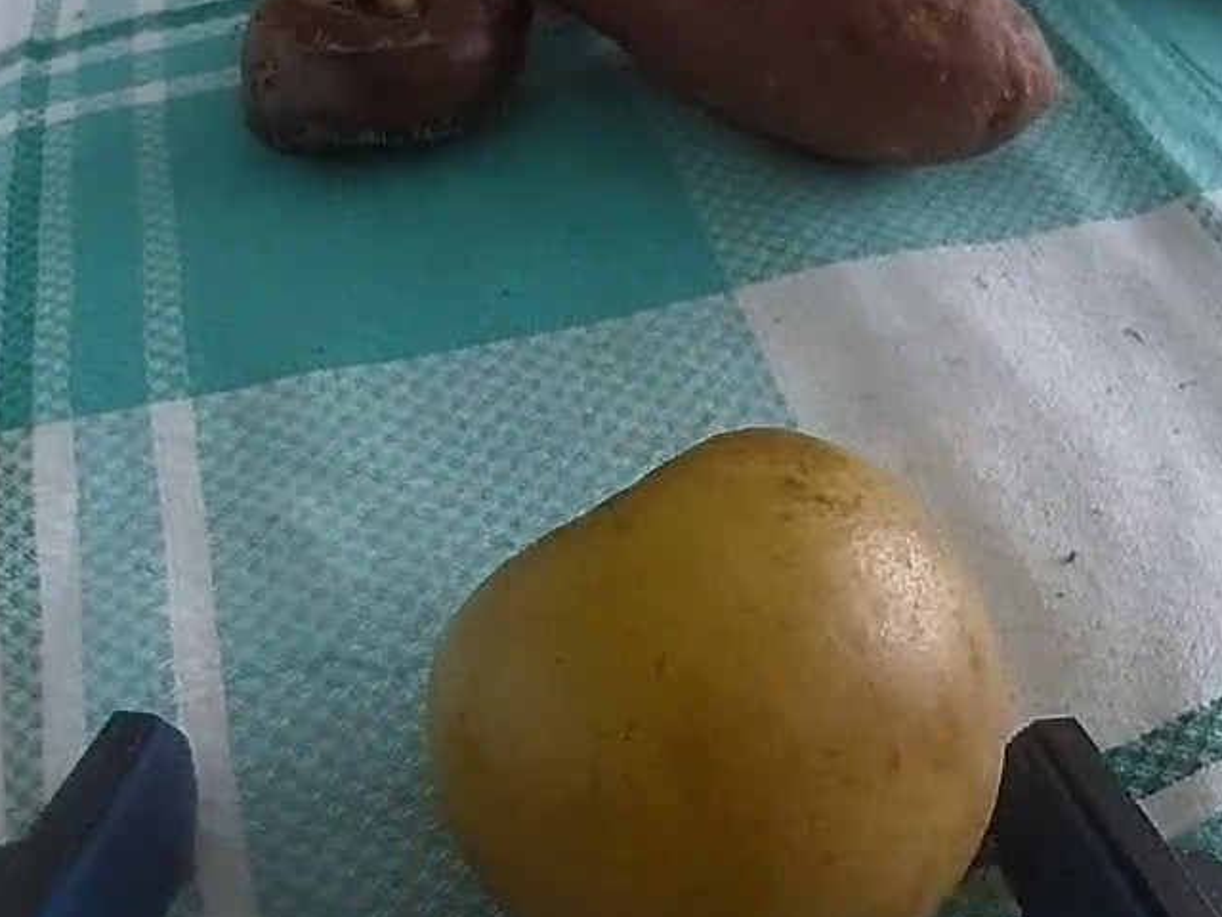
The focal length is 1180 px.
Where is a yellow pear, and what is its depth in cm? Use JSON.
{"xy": [718, 723], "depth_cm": 8.1}
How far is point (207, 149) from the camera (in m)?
0.18
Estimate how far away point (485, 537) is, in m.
0.14
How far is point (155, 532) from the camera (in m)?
0.14
